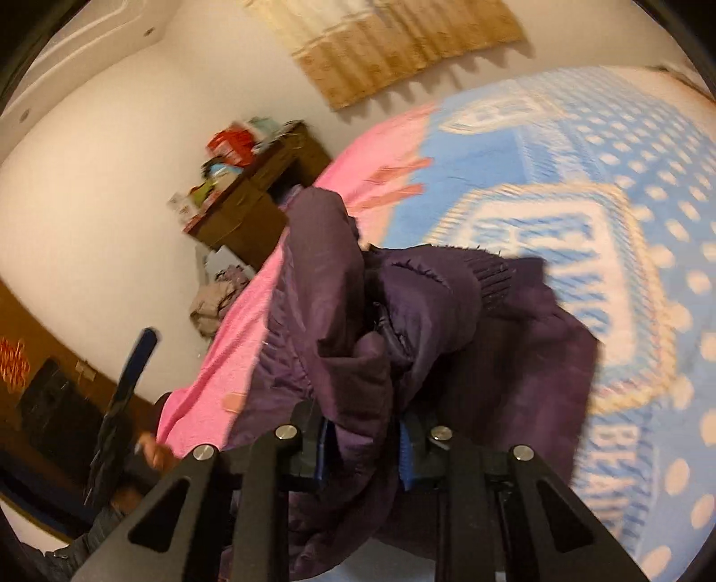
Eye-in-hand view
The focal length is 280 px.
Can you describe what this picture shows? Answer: A black gripper holds a crumpled dark purple garment over a bed with a pink and blue patterned cover, in a room with a cluttered wooden desk and a yellowish curtain.
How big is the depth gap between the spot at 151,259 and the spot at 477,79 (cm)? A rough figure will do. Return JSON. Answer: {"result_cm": 27}
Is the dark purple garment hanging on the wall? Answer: No, the gripper is holding it over the bed.
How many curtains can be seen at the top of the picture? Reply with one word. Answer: One
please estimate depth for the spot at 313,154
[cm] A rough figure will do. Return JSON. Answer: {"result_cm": 179}
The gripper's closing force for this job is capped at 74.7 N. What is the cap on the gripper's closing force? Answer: The closing force is capped at 74.7 N.
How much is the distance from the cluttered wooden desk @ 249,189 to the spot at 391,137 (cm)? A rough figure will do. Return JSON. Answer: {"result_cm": 98}
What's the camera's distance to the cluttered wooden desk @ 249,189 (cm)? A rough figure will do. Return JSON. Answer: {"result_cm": 143}
